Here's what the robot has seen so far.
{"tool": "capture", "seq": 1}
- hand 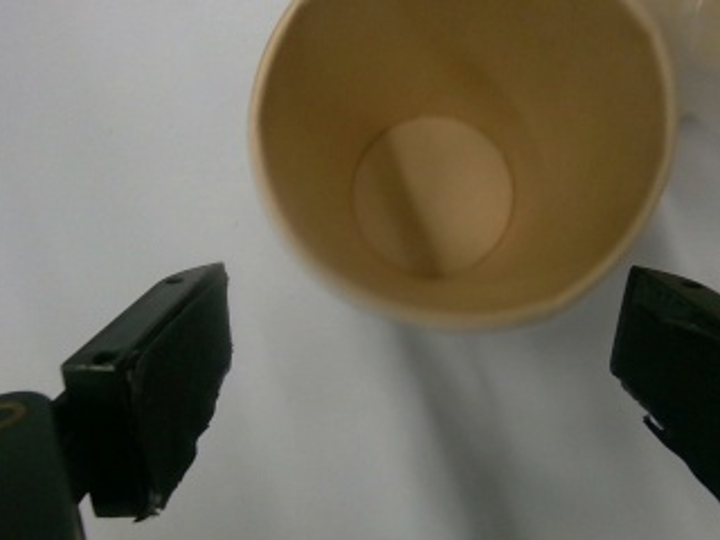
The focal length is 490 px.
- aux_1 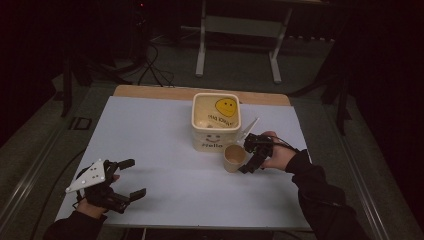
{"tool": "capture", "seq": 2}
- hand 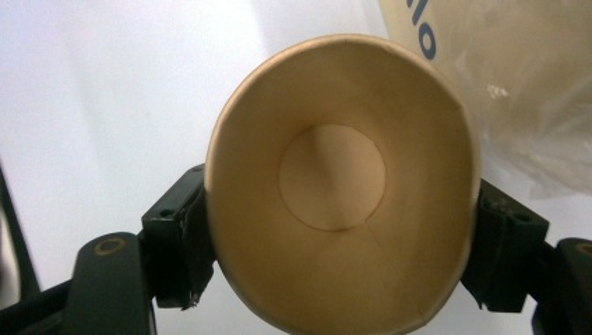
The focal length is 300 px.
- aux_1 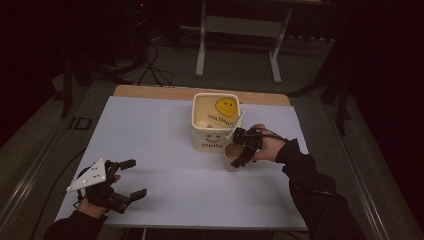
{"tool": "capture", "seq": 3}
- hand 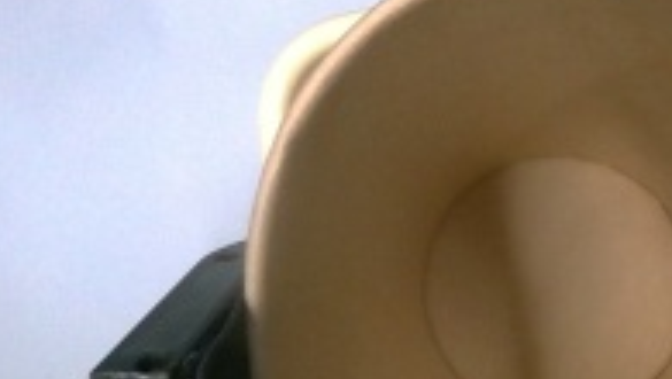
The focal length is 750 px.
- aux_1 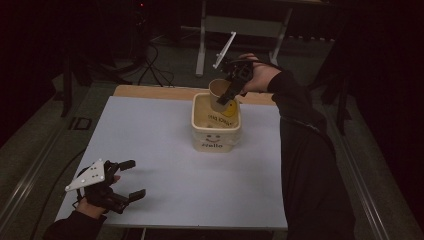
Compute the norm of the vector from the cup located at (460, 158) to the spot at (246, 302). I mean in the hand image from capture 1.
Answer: around 8.9 cm
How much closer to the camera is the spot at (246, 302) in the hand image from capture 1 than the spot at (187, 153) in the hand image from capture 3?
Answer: 19.2 cm
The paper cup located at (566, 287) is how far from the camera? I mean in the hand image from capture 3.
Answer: around 14.3 cm
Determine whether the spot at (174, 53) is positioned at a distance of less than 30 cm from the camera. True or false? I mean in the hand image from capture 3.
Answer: false
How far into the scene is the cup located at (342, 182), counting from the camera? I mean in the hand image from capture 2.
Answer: around 15.1 cm
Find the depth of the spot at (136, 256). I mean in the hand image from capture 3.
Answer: around 36.1 cm
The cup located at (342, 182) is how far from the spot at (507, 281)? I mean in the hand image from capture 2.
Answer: around 8.8 cm
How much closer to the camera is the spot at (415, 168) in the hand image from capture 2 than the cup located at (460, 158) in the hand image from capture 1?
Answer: 6.3 cm
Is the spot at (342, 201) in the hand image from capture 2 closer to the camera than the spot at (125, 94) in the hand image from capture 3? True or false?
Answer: true
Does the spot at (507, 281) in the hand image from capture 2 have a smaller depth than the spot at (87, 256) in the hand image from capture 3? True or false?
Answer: true
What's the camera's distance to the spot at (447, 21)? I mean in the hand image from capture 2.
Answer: around 10.3 cm
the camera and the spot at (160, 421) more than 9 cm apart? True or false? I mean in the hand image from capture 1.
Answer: false
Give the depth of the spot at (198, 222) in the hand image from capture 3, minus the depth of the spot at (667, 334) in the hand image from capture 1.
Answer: 28.1 cm
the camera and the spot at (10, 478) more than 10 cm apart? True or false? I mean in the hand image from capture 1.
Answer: false
